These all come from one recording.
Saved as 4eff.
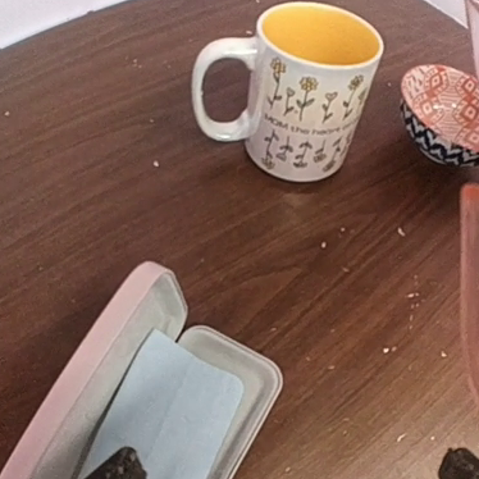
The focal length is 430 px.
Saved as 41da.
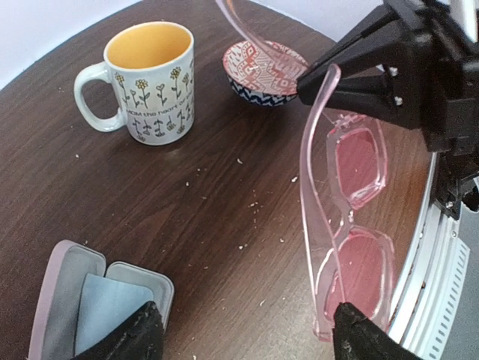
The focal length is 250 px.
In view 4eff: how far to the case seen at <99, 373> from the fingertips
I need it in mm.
about 123 millimeters
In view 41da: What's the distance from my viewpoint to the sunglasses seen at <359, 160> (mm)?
about 150 millimeters
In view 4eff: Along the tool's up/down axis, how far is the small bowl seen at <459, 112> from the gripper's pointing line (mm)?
52 millimeters up
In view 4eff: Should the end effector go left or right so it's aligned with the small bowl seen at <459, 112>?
right
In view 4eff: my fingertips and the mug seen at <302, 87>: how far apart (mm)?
about 228 millimeters
